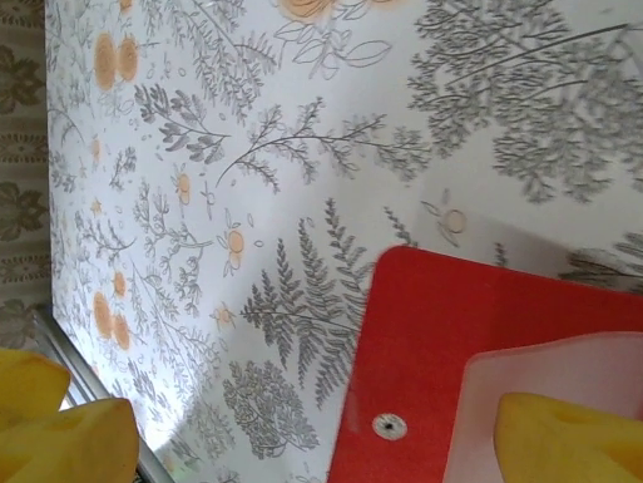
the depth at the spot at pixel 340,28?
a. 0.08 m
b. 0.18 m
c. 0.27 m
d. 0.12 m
b. 0.18 m
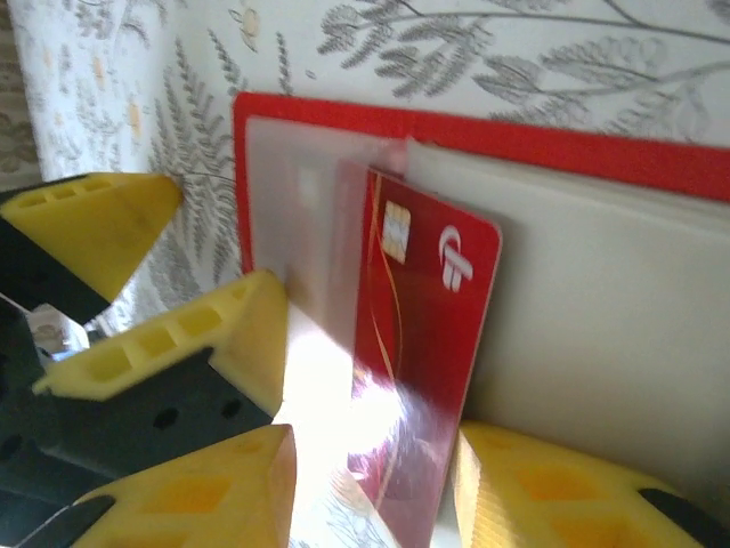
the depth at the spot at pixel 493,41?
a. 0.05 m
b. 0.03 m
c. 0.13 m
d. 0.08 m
d. 0.08 m
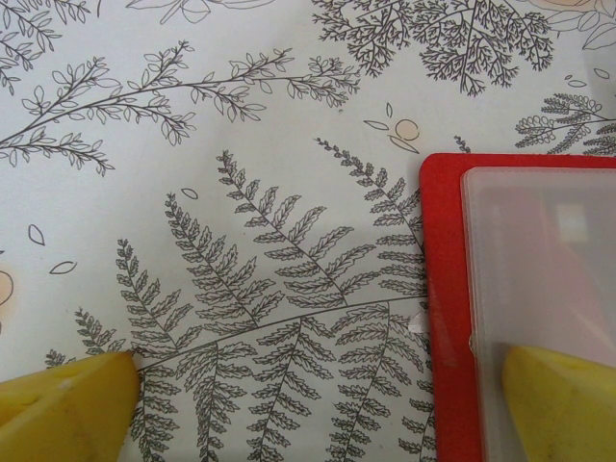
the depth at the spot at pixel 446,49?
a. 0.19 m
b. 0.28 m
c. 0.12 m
c. 0.12 m
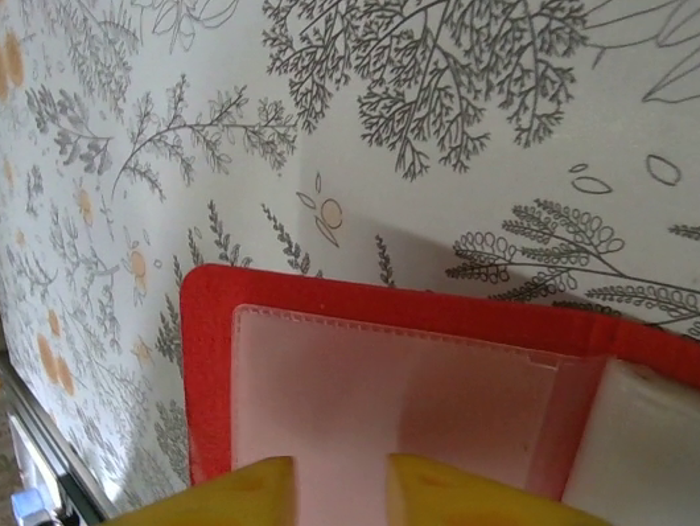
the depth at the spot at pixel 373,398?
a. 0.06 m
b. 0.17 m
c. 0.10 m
c. 0.10 m
